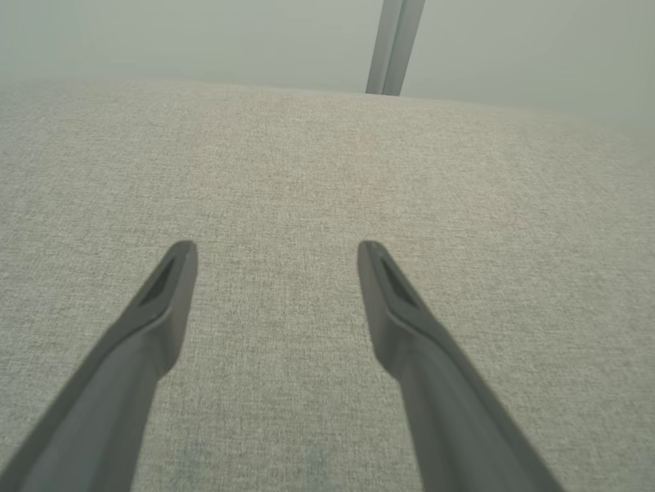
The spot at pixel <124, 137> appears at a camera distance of 29.3 centimeters.
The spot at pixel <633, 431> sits 18.8 centimeters from the camera.
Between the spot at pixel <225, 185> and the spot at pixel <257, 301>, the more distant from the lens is the spot at pixel <225, 185>.
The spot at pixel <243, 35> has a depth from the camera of 66.8 centimeters.
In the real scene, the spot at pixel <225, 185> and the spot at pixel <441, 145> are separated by 18.7 centimeters, point to point.
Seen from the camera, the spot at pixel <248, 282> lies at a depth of 20.6 centimeters.
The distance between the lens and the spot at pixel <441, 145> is 34.5 centimeters.
